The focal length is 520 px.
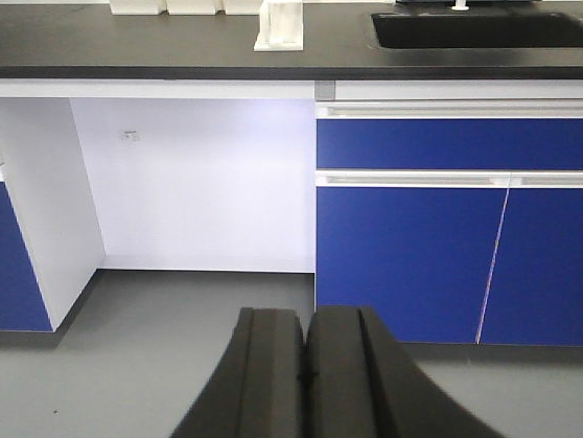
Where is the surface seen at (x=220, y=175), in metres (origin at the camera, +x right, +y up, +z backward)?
(-0.199, 0.124, -1.460)

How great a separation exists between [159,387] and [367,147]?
74.6 cm

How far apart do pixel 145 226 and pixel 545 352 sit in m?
1.150

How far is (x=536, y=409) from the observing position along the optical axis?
45.26 inches

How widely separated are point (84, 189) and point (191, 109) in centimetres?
39.7

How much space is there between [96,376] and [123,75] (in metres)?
0.741

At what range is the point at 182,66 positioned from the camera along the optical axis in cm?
95.1

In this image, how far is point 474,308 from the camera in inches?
47.02

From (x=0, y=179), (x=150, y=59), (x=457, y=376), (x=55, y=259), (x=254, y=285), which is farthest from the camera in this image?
(x=254, y=285)

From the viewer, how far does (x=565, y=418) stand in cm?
112.6

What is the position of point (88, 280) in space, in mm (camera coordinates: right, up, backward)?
(-593, -180, -1532)

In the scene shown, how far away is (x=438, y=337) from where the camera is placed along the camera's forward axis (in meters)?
1.243

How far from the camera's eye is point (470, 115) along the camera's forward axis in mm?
972

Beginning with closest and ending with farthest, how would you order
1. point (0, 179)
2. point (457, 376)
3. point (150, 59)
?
1. point (150, 59)
2. point (0, 179)
3. point (457, 376)

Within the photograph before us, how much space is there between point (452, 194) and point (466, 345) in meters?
0.467

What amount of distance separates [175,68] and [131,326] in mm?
783

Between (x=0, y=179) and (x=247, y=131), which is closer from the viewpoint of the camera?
(x=0, y=179)

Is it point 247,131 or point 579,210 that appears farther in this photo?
point 247,131

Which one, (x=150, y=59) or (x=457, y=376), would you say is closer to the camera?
(x=150, y=59)

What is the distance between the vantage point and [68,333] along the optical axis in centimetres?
142.1

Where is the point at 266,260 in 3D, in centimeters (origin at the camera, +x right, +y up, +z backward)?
(-7.5, -12.9, -159.2)

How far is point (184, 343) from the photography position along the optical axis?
136.9 centimetres

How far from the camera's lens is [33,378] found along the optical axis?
128.6 centimetres
